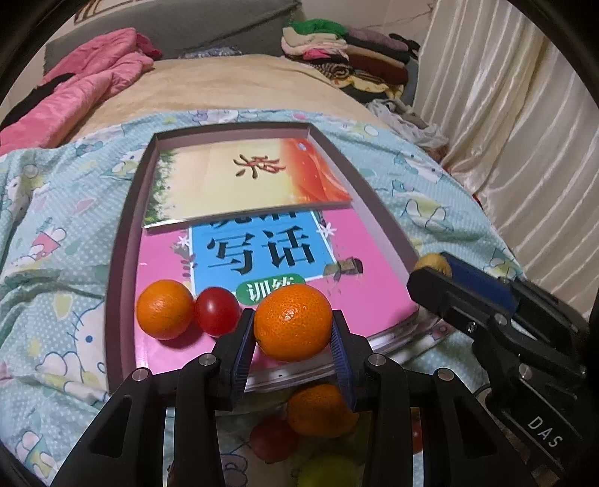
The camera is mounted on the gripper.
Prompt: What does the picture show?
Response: A black gripper holds an orange fruit in front of a shallow box with books and more fruit, on a bed with a patterned blue cover.

Prompt: Estimate depth: the shallow box at column 124, row 240. [cm]
Response: 14.6 centimetres.

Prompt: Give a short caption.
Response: Gripper picking up fruit on a bed

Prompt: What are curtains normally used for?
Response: They are used to block light and give privacy.

